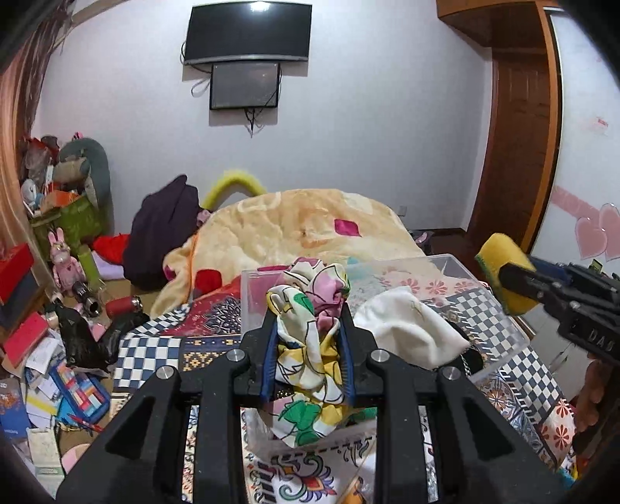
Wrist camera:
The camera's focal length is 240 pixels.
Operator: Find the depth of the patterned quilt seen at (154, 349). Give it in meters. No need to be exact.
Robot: Roughly 0.21 meters.
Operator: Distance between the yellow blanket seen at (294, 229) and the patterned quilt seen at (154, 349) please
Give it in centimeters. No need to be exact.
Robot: Roughly 55 centimeters.
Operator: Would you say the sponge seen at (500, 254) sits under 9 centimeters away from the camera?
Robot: No.
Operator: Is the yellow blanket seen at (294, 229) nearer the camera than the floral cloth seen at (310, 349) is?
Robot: No.
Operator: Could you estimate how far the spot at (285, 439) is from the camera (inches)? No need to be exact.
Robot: Roughly 3 inches.
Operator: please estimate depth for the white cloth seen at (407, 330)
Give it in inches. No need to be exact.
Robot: Roughly 6 inches.
